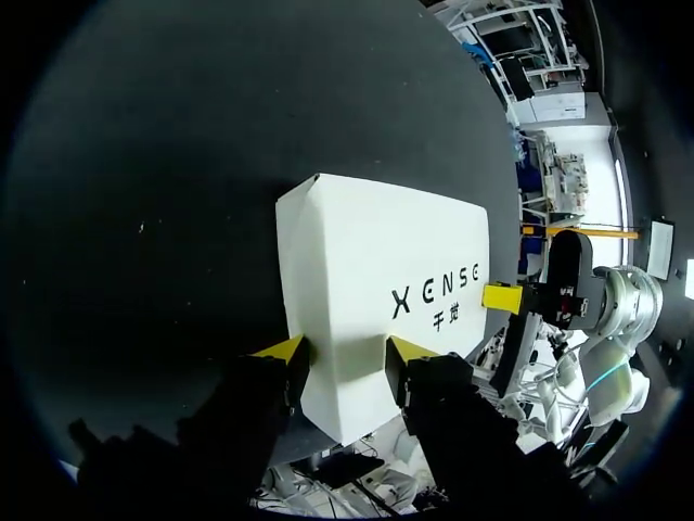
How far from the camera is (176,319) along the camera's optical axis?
84 millimetres

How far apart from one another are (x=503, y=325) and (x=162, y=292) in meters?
0.640

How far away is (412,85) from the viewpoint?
185 millimetres

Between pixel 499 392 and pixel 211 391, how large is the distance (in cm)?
150.6

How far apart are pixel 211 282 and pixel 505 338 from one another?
4.540ft

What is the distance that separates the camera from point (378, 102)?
156 millimetres

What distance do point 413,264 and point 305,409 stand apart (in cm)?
11.6

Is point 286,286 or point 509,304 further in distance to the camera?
point 509,304

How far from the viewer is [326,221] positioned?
9.0cm

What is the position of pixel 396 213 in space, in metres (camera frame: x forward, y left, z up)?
(0.114, -0.024, 0.021)

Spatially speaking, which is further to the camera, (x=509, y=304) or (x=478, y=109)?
(x=478, y=109)

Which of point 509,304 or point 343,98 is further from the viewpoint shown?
point 509,304

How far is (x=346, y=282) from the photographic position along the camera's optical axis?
97 mm

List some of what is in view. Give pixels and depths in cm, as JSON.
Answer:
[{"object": "box", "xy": [380, 272], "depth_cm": 10.9}]

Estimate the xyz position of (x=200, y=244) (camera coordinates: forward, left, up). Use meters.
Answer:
(0.091, 0.070, 0.005)

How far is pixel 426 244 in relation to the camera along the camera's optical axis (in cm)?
13.2

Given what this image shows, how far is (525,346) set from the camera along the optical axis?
1091mm

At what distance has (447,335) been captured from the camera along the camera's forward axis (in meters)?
0.161
